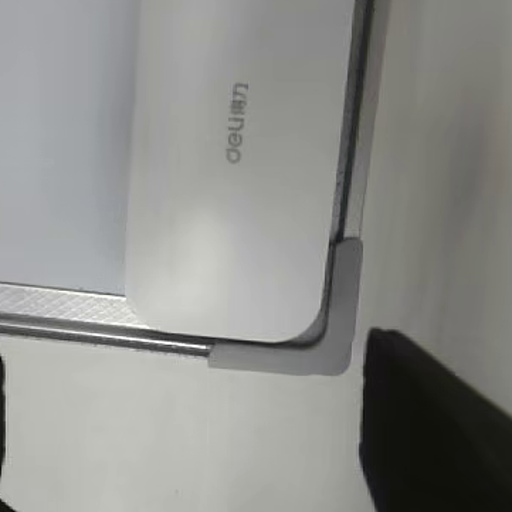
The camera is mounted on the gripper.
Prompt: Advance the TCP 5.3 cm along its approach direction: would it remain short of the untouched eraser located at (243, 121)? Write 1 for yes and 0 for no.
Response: 1

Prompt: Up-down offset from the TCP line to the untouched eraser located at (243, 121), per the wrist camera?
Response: up: 1.8 cm

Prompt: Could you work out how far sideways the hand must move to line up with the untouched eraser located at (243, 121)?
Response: right: 2.1 cm

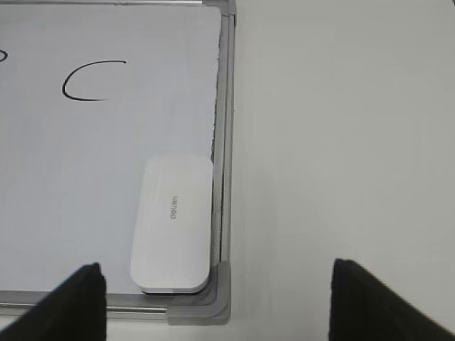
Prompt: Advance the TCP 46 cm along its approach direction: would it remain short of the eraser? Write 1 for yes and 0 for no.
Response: 0

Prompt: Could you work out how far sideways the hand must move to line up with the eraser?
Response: left: 3.2 cm

